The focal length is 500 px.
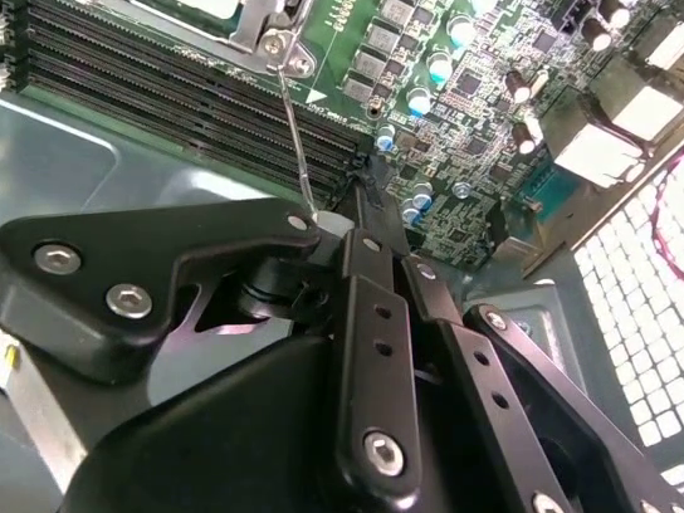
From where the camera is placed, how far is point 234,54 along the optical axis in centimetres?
18.1

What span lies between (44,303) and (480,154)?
0.176 m

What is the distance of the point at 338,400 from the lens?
2.79 inches

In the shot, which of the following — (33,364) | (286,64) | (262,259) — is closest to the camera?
(33,364)

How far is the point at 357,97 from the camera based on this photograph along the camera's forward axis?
18.5cm

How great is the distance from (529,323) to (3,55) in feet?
0.702

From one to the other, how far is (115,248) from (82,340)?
1.8cm

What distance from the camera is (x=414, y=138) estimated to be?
0.200 metres

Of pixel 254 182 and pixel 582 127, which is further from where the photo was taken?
pixel 254 182

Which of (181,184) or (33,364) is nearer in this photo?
(33,364)

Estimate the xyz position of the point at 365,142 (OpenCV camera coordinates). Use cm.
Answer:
(0.9, -4.6, 19.9)

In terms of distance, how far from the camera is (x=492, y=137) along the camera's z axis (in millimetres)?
199

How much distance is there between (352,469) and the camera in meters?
0.061

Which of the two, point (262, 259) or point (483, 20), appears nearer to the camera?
point (262, 259)

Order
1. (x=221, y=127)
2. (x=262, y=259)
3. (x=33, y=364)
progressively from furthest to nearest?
1. (x=221, y=127)
2. (x=262, y=259)
3. (x=33, y=364)

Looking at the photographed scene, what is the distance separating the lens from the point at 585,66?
6.92 inches

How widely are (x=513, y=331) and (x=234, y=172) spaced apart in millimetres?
144

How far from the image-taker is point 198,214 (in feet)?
0.324

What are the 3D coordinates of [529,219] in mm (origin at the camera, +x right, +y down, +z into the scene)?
(81, -16, 216)

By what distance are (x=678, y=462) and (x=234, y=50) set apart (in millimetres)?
184

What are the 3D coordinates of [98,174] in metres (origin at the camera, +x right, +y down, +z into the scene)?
(-0.098, -0.033, 0.197)

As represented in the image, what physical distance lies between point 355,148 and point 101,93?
10.6cm

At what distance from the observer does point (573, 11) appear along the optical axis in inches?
6.14
